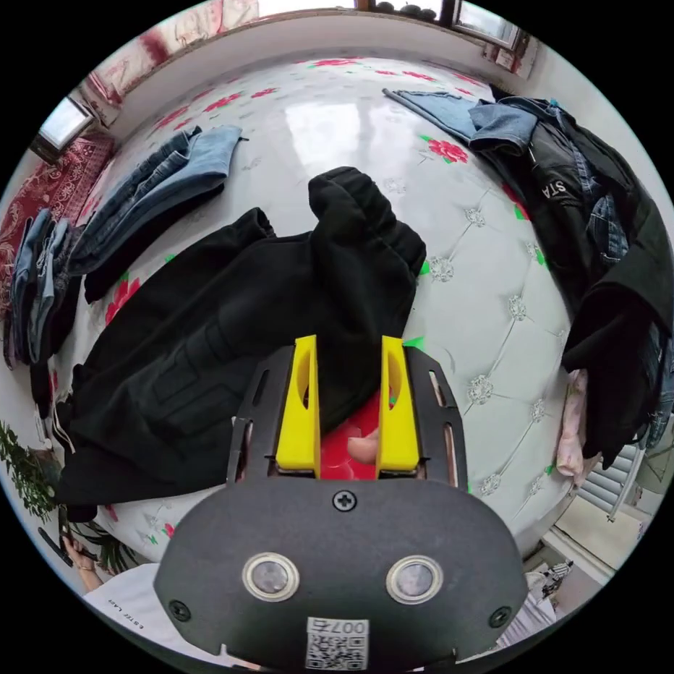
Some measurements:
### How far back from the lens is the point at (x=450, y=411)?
7.1 centimetres.

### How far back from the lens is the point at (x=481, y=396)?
18.5 centimetres.

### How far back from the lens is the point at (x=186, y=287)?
21.4 centimetres.

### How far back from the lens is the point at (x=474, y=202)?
22.1 centimetres.

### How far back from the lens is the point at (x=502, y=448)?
17.5 centimetres.

